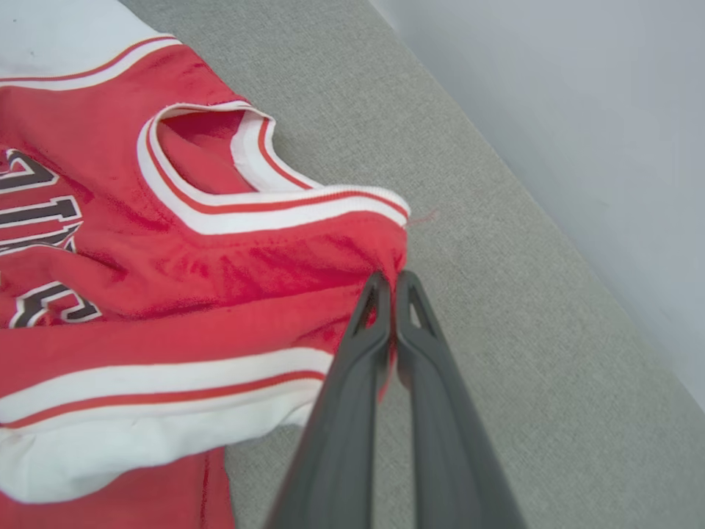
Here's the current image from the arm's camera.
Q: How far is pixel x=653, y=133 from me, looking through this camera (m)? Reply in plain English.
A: Pixel x=653, y=133 is at a depth of 0.312m.
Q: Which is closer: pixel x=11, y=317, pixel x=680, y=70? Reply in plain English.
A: In the comparison between pixel x=11, y=317 and pixel x=680, y=70, the closer to the camera is pixel x=11, y=317.
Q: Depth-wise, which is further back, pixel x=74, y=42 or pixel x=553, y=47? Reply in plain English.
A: Checking pixel x=74, y=42 against pixel x=553, y=47, the farther from the camera turns out to be pixel x=553, y=47.
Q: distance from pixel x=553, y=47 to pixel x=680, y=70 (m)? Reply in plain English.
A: distance from pixel x=553, y=47 to pixel x=680, y=70 is roughly 0.119m
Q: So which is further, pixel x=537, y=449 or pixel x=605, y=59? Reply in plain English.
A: Of pixel x=537, y=449 and pixel x=605, y=59, the one sitting further away is pixel x=605, y=59.
